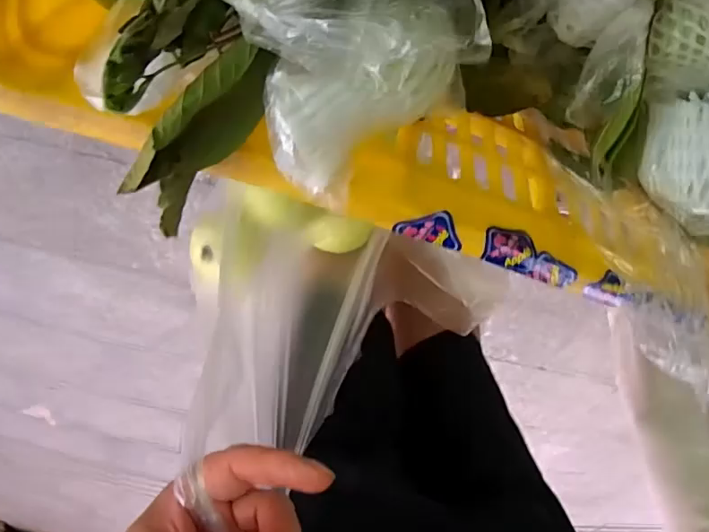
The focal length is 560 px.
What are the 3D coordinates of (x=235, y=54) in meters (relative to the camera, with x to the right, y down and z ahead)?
(-0.053, -0.087, 0.216)

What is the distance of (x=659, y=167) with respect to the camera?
30.6cm

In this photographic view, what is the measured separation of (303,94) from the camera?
0.23 m

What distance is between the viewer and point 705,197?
0.935 feet

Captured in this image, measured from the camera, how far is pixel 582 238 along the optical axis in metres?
0.32

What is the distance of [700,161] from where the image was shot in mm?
283

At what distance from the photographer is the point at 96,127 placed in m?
0.25

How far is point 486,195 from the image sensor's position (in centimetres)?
30.7

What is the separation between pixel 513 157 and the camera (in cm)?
34.5

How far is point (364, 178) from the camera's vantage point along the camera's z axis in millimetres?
287
